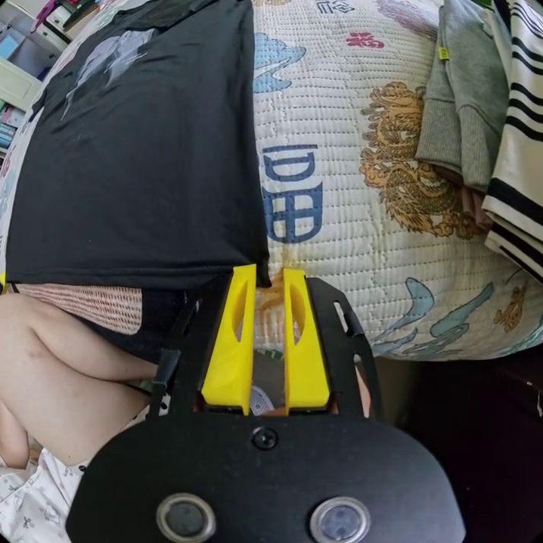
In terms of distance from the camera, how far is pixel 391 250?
0.196 metres

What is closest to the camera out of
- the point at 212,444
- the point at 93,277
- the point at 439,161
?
the point at 212,444

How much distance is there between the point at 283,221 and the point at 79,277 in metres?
0.278

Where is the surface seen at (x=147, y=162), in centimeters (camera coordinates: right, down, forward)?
(-14.6, -12.8, 20.8)

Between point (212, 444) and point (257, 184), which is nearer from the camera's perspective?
point (212, 444)

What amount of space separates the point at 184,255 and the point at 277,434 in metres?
0.190

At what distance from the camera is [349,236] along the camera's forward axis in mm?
203

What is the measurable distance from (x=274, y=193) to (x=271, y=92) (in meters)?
0.138

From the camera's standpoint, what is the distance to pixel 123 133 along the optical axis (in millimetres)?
214

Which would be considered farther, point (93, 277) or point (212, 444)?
point (93, 277)

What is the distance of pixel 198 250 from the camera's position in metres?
0.204

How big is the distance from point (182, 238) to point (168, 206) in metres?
0.041

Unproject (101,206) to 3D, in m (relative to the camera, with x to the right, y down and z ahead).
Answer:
(-0.216, -0.085, 0.214)

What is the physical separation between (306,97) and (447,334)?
0.329m

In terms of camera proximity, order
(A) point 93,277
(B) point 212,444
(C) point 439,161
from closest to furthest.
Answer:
(B) point 212,444, (C) point 439,161, (A) point 93,277

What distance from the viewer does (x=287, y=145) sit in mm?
206

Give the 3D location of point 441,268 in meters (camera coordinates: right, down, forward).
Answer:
(0.181, -0.005, 0.185)

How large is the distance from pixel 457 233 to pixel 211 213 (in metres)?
0.266

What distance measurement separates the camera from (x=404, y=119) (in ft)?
0.610

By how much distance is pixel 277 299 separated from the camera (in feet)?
0.769

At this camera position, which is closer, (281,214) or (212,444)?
(212,444)

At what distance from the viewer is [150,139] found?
208 millimetres

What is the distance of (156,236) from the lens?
204 mm
